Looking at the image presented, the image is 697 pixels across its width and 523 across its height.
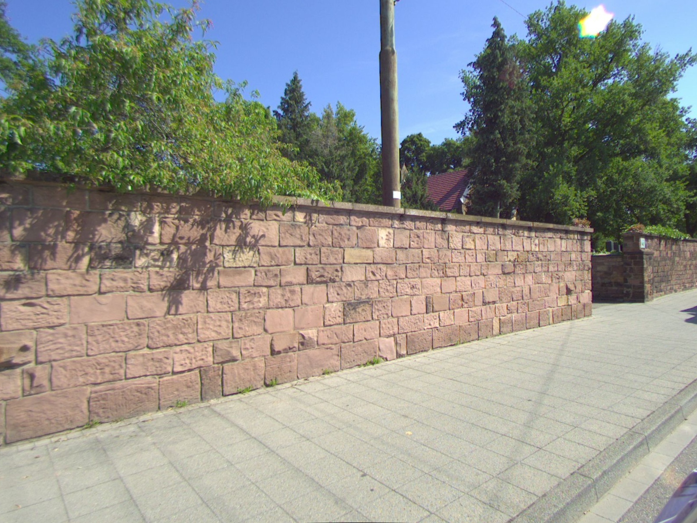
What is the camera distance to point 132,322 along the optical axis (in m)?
3.72

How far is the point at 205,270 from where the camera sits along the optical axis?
412 centimetres

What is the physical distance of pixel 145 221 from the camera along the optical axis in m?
3.80

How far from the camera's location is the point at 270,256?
455cm

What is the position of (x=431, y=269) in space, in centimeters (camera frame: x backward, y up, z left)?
(-621, -11, -120)

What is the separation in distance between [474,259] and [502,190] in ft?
38.7

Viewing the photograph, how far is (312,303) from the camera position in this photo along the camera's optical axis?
489cm

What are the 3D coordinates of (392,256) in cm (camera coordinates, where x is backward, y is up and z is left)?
(-571, 6, -58)

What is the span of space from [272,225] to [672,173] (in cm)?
3738

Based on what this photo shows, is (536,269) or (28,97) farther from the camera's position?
(536,269)

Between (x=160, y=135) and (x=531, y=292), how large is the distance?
671 cm

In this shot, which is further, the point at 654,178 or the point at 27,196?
the point at 654,178

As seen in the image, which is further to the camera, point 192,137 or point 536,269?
point 536,269

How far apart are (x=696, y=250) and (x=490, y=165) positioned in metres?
8.71

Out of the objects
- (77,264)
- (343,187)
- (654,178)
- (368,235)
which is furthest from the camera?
(654,178)

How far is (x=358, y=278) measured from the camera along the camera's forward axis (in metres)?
5.35

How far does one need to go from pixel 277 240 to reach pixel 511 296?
4740mm

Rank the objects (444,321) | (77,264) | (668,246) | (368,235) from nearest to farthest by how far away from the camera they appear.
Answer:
(77,264) → (368,235) → (444,321) → (668,246)

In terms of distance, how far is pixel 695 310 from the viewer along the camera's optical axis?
34.7 feet

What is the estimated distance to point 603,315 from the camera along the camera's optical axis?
974 cm

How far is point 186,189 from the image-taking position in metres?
3.99

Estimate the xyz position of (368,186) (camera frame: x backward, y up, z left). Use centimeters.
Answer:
(-4279, 712, -204)

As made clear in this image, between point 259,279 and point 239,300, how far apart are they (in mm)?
305
